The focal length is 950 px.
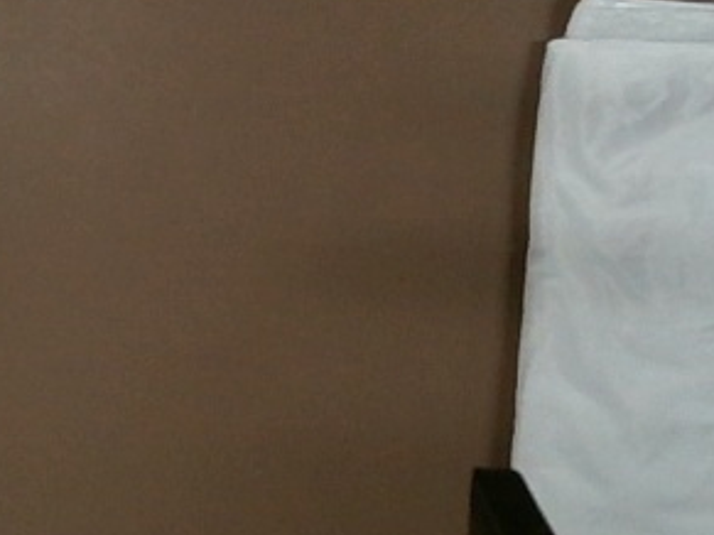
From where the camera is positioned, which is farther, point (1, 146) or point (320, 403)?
point (320, 403)

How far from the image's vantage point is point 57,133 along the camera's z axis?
51.3 cm

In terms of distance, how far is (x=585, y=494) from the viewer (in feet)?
1.878

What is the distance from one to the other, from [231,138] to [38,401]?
0.189 meters

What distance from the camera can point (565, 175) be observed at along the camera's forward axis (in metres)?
0.536

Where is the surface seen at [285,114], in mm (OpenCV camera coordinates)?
(-40, -86, 524)

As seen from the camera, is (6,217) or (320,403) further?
(320,403)

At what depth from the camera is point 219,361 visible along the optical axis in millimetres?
548

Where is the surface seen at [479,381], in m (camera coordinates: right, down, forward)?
(0.068, 0.064, 0.564)

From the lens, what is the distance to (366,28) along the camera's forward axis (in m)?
0.519

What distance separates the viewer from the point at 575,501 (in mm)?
572

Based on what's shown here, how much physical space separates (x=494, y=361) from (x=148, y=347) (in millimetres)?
198

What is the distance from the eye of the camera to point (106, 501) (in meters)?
0.558

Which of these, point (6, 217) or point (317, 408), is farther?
point (317, 408)

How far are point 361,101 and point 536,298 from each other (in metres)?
0.146

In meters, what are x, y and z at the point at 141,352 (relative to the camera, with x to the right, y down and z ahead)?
(-0.124, 0.048, 0.542)

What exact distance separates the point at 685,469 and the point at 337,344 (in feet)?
0.690

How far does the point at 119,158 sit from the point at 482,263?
0.213 metres

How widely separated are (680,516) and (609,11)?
29.0 cm

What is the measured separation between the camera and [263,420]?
557 millimetres

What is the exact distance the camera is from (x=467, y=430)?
0.569 m
